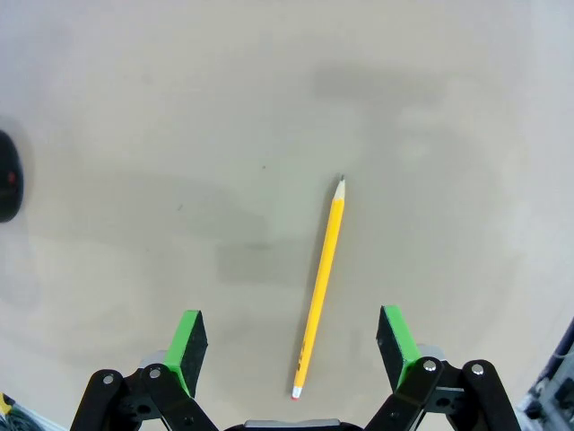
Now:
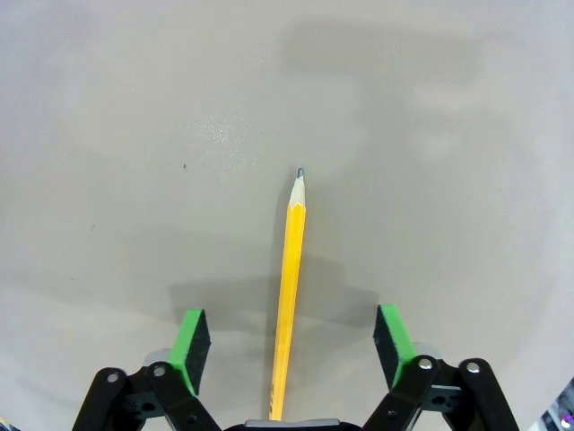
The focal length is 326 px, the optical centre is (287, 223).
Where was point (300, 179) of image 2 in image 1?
[343, 181]
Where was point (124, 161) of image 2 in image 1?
[215, 159]
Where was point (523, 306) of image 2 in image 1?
[495, 291]
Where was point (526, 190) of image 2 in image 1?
[494, 200]
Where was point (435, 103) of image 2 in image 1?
[432, 138]
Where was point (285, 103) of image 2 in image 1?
[336, 132]
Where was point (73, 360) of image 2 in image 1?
[123, 327]
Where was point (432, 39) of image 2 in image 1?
[433, 95]
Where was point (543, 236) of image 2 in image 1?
[509, 235]
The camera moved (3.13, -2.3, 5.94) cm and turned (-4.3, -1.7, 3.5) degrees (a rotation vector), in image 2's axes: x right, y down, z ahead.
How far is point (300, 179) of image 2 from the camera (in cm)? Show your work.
Match in image 1: (343, 181)
Lens distortion: small
With the camera's turn undone = (343, 181) rotated by (4.3, 1.7, -3.5) degrees = (350, 152)
Shift in x = 350 - 300 = 50 px
Pixels from centre = 350 - 287 = 63 px
Depth = (focal length * move right - pixels from centre * move ahead) / shift = (326 * 3.13 - 63 * 5.94) / 50 = (1020.38 - 374.22) / 50 = 646.16 / 50 = 12.9 cm
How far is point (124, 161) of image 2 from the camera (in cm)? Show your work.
Match in image 1: (215, 159)
Lens distortion: too large to triangulate
Depth: about 12.9 cm
